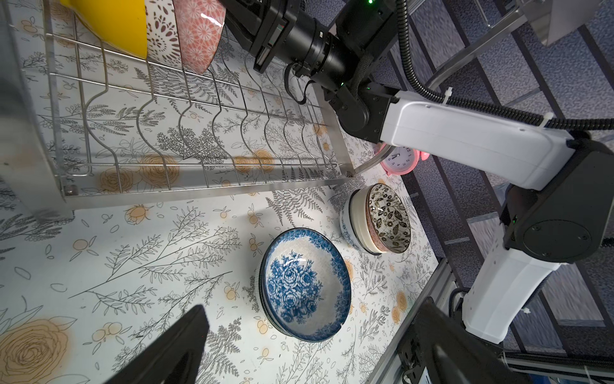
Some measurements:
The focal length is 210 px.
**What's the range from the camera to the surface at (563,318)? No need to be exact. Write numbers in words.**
Fifty-five centimetres.

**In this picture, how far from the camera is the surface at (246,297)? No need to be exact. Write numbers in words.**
Twenty-seven centimetres.

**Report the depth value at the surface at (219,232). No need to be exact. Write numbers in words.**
Twenty-eight centimetres.

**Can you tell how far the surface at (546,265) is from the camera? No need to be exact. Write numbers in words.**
Twenty-six centimetres.

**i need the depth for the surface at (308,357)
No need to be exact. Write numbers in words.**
Thirty centimetres.

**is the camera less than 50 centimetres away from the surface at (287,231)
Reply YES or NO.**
YES.

